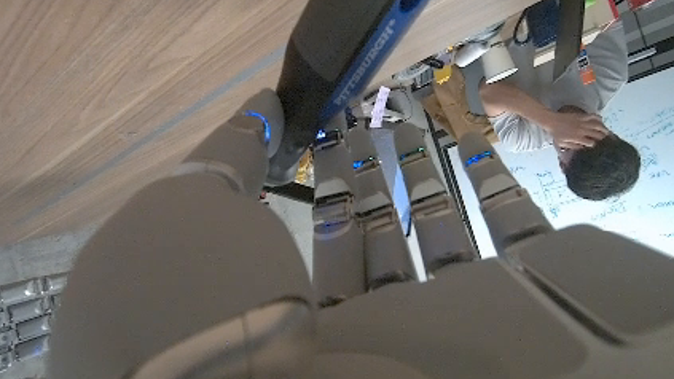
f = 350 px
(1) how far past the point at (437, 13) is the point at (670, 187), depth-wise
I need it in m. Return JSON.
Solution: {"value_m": 1.267}
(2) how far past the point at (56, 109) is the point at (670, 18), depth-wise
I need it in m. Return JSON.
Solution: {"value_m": 1.347}
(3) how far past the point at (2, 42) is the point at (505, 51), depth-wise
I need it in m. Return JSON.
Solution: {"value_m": 0.906}
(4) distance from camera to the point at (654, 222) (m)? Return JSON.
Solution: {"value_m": 1.695}
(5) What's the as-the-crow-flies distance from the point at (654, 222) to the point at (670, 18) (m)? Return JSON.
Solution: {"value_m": 0.802}
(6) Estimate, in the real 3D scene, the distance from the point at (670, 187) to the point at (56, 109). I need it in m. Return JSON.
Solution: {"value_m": 2.171}
